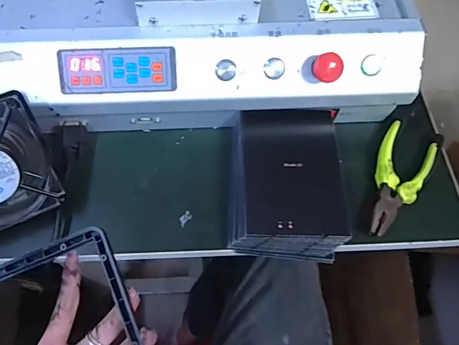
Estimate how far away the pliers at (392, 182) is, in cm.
42.7
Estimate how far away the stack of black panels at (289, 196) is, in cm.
41.8
